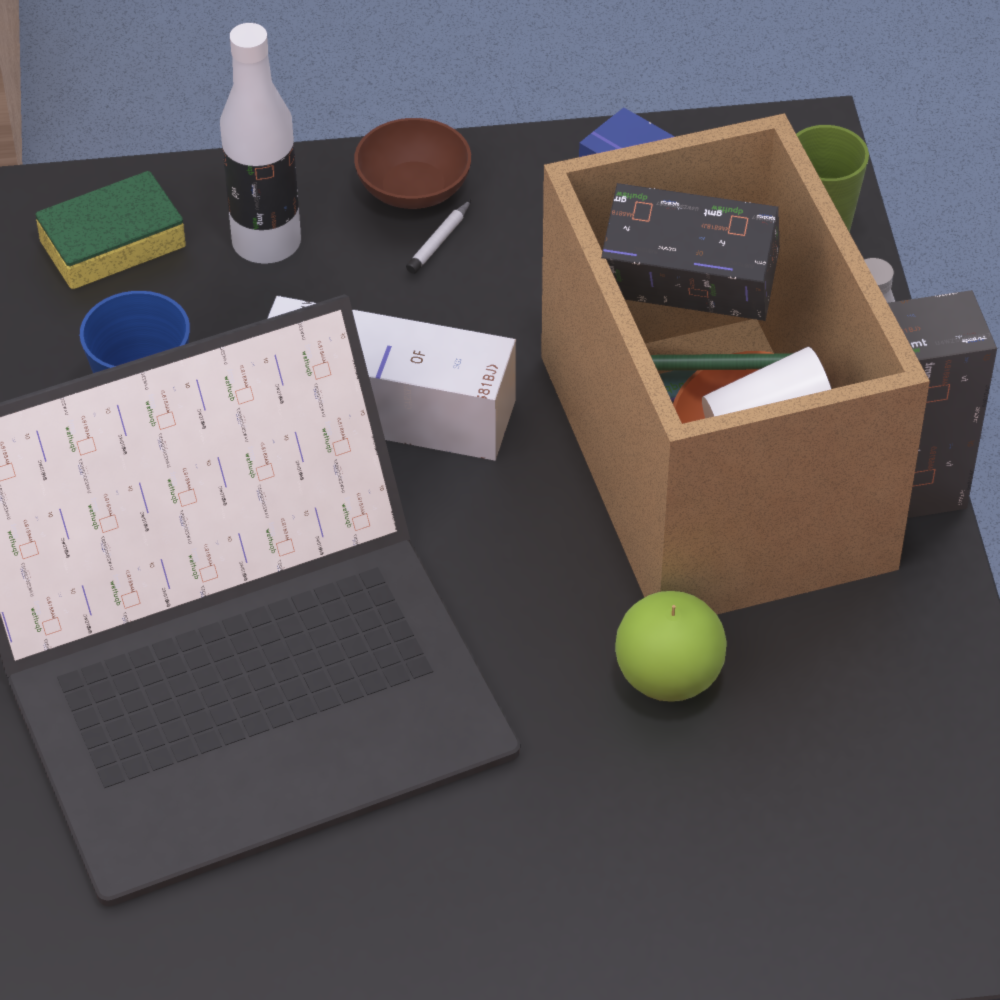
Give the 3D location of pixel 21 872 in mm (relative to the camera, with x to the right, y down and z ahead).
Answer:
(-347, 270, 2110)

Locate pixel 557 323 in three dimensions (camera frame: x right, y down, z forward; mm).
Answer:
(46, -142, 2349)

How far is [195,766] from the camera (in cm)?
215.5

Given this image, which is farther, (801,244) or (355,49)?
(355,49)

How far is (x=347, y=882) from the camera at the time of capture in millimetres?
2104

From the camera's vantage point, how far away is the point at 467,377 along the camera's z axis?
232.0 centimetres

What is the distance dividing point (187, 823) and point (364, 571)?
26.5 cm

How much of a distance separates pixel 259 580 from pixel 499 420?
24.1 centimetres

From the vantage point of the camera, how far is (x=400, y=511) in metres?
2.287

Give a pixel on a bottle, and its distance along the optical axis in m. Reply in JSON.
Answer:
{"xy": [258, 155], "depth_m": 2.411}

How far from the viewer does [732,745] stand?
2181 mm

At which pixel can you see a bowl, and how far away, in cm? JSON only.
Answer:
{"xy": [412, 162], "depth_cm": 258.3}

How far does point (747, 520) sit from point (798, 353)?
0.436ft

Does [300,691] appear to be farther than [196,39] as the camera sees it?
No

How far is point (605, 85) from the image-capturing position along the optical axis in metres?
3.757

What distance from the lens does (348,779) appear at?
7.045ft

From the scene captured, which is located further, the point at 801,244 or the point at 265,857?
the point at 801,244

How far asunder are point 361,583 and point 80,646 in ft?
0.728

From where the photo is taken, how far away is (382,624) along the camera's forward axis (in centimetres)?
224.0
